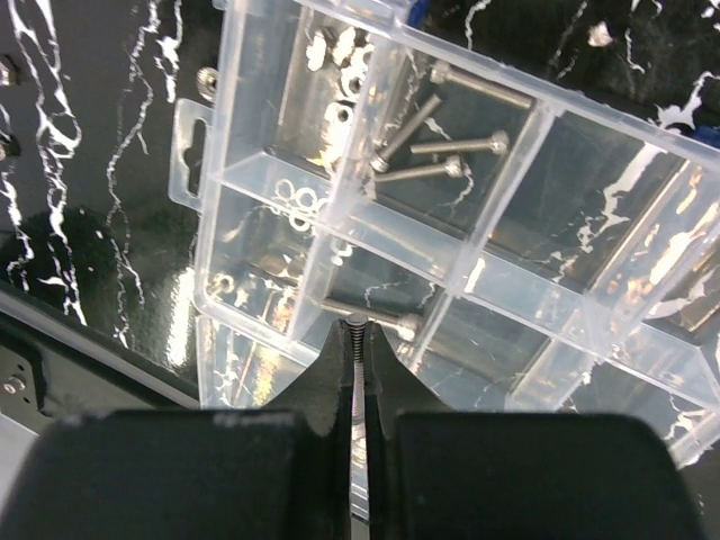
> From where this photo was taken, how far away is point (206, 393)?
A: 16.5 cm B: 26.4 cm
B
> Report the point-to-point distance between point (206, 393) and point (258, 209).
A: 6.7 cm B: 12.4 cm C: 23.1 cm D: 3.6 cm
B
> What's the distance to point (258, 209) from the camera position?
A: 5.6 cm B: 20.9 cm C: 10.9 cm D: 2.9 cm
B
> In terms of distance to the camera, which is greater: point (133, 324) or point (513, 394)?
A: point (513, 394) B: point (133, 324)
B
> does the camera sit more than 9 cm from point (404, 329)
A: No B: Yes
B
